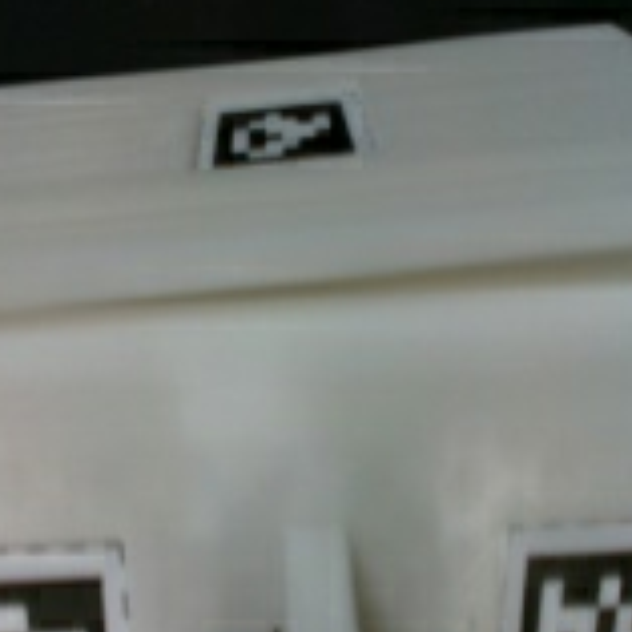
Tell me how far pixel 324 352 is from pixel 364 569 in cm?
1.5

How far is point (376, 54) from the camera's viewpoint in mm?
121

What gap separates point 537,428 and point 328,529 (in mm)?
27

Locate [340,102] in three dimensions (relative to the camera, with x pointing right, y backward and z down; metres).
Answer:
(0.003, -0.090, -0.017)

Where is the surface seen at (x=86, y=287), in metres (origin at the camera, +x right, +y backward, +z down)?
(-0.023, -0.063, -0.002)

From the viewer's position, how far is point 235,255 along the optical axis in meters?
0.065

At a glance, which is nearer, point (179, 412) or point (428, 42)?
point (179, 412)

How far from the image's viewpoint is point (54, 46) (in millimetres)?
117

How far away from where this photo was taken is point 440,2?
4.80 inches

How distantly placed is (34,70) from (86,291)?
0.067m

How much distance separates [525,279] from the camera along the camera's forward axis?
0.245 feet

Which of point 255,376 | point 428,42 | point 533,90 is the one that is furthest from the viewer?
point 428,42

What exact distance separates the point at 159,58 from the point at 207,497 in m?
0.067

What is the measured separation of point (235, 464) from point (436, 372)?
2.5 cm

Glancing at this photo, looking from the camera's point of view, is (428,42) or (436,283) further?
(428,42)

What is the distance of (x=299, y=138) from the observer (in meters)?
0.083

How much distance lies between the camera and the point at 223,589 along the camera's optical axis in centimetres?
7.1

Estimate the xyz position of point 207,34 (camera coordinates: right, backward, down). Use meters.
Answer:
(-0.020, -0.119, -0.030)

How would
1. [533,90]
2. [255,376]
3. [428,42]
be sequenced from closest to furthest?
1. [255,376]
2. [533,90]
3. [428,42]

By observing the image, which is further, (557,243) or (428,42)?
(428,42)

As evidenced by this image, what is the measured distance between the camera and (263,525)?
0.069m

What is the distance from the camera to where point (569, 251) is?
0.245 feet

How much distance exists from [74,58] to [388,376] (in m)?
0.077
